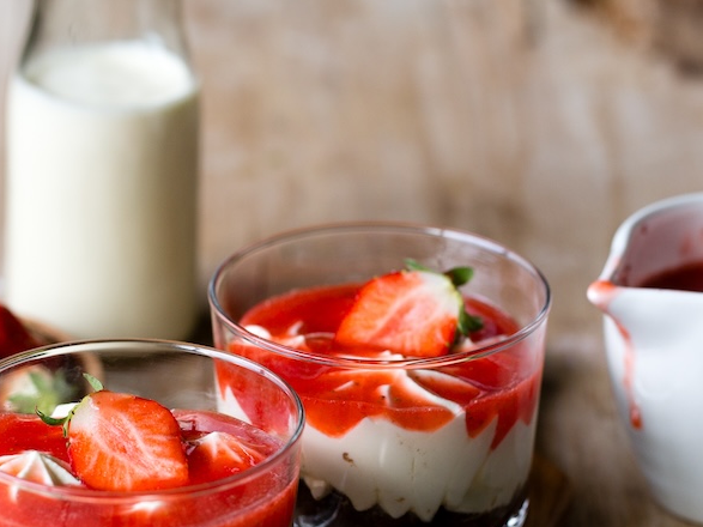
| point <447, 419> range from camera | 0.54 m. |
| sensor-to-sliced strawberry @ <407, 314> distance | 0.56 m. |
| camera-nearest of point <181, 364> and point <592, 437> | Point <181, 364>. |
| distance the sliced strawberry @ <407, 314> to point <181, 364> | 0.06 m. |
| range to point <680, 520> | 0.61 m. |
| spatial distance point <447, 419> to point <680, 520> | 0.10 m. |
